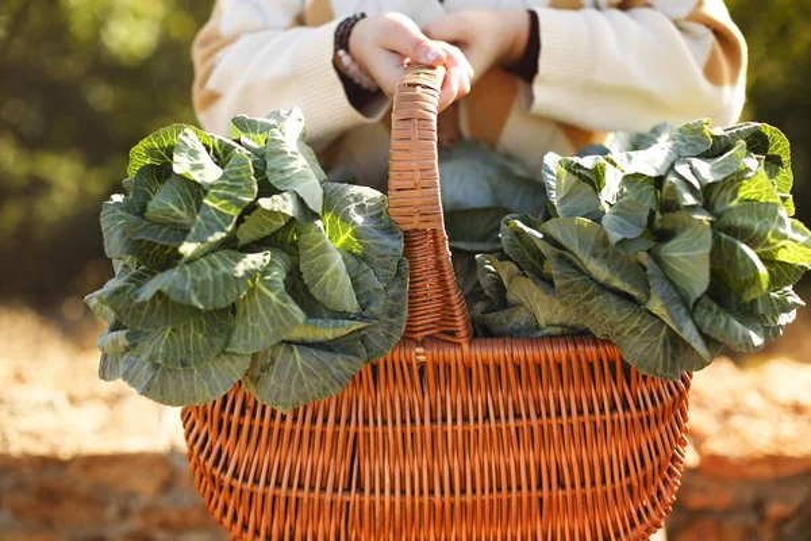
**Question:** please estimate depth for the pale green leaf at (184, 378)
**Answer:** 93.5 centimetres

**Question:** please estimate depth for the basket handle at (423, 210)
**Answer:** 96.4 centimetres

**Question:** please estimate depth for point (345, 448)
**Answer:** 99.4 centimetres

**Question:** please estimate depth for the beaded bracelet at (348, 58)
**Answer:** 117.5 centimetres

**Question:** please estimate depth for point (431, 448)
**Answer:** 98.7 centimetres

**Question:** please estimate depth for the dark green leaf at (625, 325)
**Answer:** 95.5 centimetres

